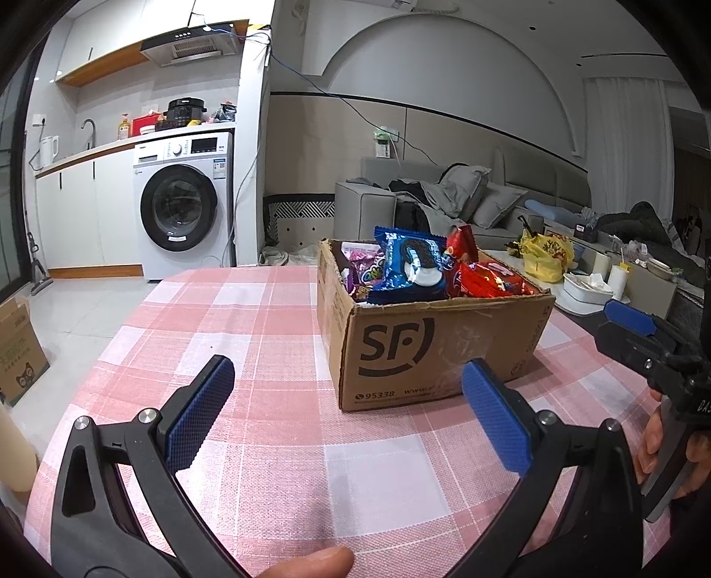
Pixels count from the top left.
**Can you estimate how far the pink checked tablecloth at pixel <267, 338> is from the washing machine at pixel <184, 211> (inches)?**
80.8 in

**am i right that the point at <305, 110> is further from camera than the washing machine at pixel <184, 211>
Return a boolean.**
true

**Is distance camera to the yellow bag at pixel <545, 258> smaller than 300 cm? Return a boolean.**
true

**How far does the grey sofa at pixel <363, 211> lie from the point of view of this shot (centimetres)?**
185.3 cm

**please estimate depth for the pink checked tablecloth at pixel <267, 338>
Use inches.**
15.5 in

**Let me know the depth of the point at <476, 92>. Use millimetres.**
2323 mm

